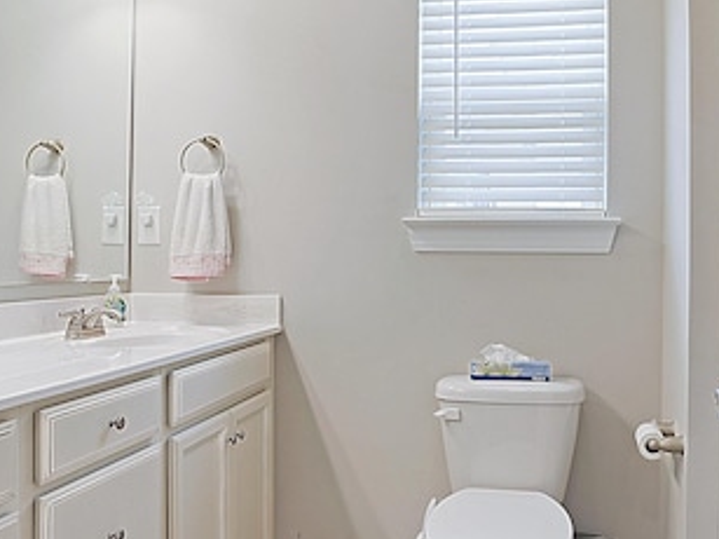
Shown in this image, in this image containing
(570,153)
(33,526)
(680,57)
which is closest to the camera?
(33,526)

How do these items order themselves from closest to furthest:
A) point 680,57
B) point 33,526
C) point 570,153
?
point 33,526, point 680,57, point 570,153

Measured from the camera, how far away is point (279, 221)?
255 centimetres

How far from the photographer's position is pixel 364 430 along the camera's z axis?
8.27ft

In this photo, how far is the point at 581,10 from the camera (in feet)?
7.83

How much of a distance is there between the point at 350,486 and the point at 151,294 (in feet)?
2.90

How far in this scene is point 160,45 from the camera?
104 inches

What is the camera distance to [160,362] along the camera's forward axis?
1.77 meters

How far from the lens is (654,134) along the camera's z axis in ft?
7.66

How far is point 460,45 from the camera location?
8.06 feet

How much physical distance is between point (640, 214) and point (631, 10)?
1.90 ft

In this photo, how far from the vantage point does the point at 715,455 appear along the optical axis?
6.24ft

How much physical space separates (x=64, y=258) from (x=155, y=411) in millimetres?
786

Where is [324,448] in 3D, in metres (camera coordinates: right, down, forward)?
(-0.11, 0.56, 2.55)

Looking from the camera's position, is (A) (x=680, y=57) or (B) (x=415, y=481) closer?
(A) (x=680, y=57)

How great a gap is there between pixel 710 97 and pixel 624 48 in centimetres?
54

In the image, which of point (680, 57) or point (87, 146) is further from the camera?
point (87, 146)

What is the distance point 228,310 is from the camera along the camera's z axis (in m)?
2.57

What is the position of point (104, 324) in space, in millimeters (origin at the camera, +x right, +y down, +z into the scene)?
(-743, 159, 2345)

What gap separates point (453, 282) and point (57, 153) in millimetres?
1214

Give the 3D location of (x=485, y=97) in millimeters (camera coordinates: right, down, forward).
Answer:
(373, -513, 2449)

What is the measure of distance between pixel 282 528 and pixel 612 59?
1725 mm

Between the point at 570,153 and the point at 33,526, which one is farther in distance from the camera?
the point at 570,153
